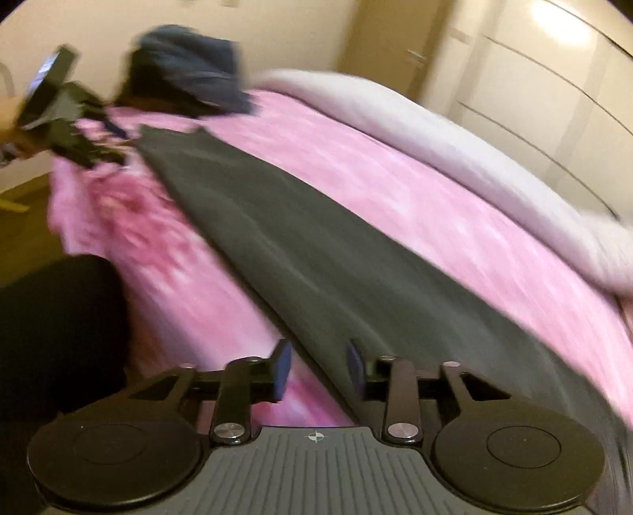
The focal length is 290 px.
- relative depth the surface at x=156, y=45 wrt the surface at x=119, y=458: 453 mm.
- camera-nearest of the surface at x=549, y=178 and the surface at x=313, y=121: The surface at x=313, y=121.
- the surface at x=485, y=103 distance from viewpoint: 1710 mm.
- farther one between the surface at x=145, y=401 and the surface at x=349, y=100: The surface at x=349, y=100.
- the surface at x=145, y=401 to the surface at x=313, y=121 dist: 916 mm.
